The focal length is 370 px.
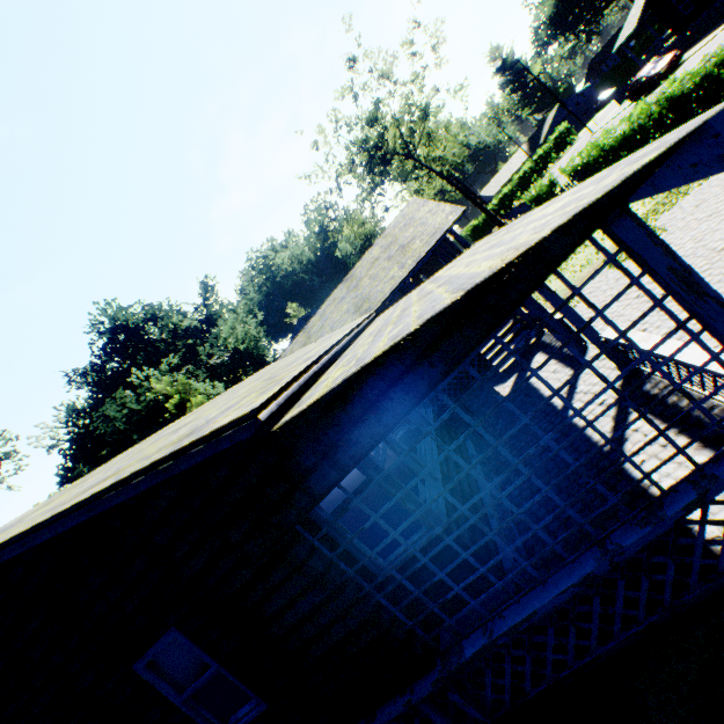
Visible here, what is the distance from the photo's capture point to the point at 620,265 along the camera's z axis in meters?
3.13

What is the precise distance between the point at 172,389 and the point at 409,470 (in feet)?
96.0

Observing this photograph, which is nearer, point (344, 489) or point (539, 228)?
point (539, 228)

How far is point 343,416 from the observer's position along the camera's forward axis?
3.15 m

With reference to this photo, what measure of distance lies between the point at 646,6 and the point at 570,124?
108 feet

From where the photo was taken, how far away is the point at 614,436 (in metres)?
3.43

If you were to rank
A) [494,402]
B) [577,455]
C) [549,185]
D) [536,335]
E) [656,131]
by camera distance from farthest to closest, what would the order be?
[549,185], [656,131], [536,335], [494,402], [577,455]

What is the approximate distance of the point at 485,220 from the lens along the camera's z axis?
2328 inches

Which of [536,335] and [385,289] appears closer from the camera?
[536,335]

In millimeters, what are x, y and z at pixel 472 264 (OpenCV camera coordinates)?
(1417, -1257, 4790)

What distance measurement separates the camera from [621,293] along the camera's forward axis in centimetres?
316

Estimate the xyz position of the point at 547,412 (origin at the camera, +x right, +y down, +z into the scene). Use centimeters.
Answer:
(413, 113, 831)

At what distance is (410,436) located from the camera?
27.5 feet

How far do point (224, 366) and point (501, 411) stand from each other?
1557 inches

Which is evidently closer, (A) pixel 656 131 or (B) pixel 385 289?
(B) pixel 385 289

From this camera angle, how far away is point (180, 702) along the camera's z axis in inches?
193

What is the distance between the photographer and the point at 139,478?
3.45 meters

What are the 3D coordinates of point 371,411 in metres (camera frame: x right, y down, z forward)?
(0.08, 0.42, 3.11)

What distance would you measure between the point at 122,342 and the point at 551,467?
50.9 meters

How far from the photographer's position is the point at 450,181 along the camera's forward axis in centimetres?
4097

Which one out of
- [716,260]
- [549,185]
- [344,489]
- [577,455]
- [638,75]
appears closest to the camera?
[344,489]

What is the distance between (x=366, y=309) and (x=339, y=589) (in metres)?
10.3

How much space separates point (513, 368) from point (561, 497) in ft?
19.9
